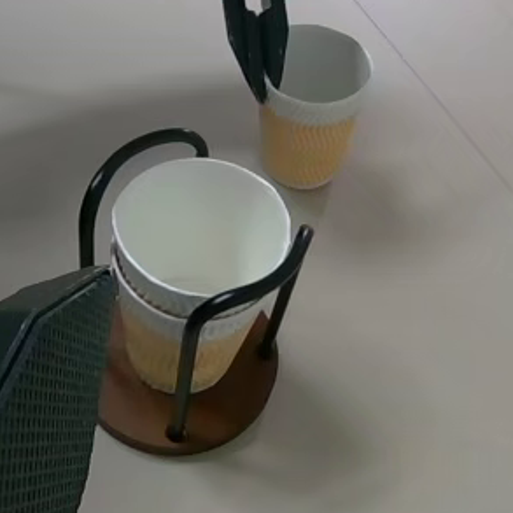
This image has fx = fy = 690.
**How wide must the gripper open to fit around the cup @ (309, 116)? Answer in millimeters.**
55

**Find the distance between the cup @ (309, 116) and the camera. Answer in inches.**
16.1

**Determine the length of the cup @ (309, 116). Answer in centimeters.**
10.3

